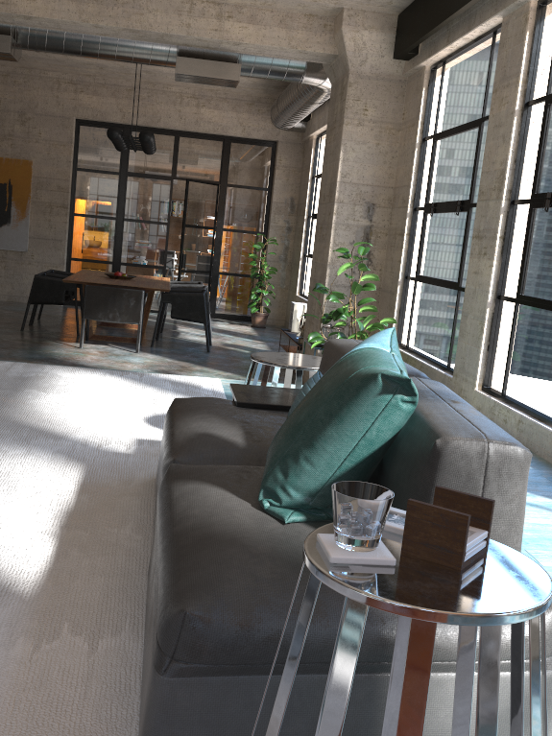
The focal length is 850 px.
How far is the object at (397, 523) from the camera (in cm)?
128.1
